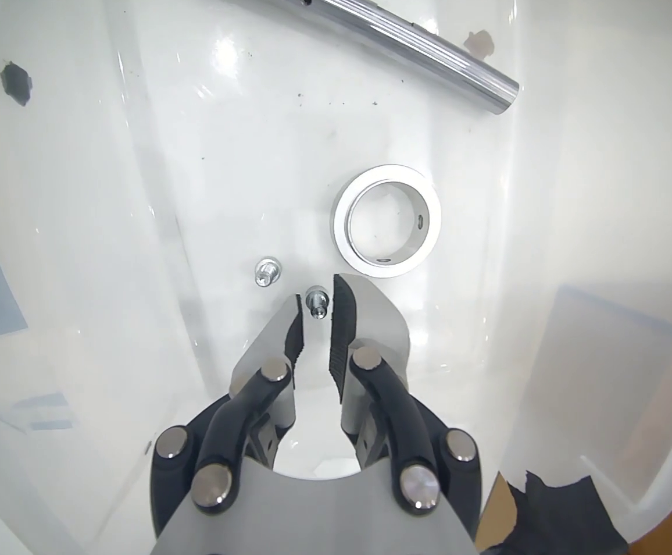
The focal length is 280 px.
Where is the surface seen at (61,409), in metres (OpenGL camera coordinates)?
(-0.164, -0.079, -0.153)

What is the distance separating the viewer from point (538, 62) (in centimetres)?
13.2

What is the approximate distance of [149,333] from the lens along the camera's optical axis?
146 millimetres

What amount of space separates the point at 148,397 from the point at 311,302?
11.2 cm

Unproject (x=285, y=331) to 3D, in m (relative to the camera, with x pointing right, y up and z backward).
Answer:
(-0.019, -0.022, -0.104)

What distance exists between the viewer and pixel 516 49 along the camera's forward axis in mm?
129

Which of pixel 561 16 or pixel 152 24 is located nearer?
pixel 152 24

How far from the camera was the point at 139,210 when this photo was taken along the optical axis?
12.7cm

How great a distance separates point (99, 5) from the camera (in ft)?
0.330

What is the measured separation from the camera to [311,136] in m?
0.128

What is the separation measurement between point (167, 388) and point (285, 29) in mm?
190

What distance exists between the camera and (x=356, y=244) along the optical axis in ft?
0.478

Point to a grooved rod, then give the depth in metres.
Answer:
(382,27), 0.104 metres

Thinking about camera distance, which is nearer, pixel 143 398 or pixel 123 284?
pixel 123 284

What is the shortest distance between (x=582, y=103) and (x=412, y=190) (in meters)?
0.107

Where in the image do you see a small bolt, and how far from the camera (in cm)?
(316,305), 14.5 cm

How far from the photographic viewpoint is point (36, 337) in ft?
0.450

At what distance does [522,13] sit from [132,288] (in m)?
0.234

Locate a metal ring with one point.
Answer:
(344,224)

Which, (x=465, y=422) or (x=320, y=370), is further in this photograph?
(x=465, y=422)
